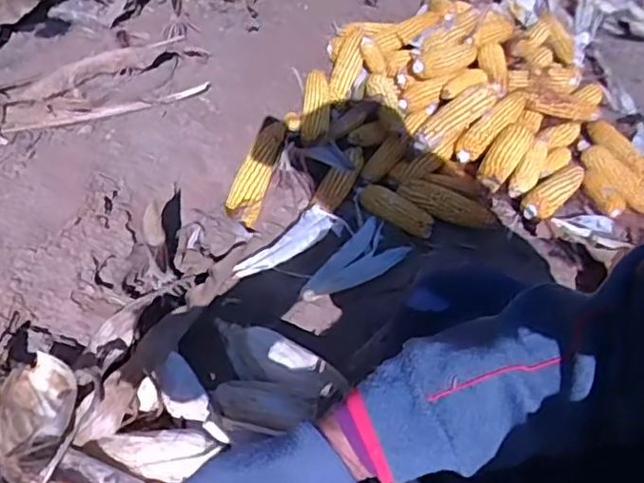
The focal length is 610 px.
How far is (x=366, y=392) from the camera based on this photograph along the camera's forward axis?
379mm

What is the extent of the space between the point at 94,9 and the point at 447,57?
0.763 meters

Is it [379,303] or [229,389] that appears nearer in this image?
[229,389]

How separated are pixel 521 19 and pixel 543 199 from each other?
0.669m

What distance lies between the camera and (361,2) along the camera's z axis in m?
1.438

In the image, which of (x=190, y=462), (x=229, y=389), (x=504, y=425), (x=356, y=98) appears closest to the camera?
(x=504, y=425)

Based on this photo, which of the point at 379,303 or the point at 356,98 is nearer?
the point at 379,303

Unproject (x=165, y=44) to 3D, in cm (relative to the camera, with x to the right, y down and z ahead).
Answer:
(-31.2, -39.5, 122.4)

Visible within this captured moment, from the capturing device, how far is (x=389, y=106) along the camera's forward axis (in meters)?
1.150

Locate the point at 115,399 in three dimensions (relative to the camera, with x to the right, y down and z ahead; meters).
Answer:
(-0.238, 0.183, 0.705)

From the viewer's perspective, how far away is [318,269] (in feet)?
3.277

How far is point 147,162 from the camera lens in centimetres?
100.3

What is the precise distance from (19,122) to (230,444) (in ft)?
2.238

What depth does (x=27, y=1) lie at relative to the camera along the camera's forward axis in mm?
1180

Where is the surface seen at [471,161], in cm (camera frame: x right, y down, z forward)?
(27.8, -14.9, 113.7)

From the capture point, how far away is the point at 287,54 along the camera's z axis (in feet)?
4.154

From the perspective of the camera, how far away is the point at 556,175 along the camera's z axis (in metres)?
1.125

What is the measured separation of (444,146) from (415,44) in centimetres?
27.1

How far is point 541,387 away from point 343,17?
1.176m

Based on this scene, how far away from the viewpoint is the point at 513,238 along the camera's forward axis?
3.455ft

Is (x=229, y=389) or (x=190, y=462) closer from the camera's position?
(x=190, y=462)

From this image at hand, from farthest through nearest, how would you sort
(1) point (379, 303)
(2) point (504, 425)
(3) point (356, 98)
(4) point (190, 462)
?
(3) point (356, 98) → (1) point (379, 303) → (4) point (190, 462) → (2) point (504, 425)

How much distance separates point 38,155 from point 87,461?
0.511 m
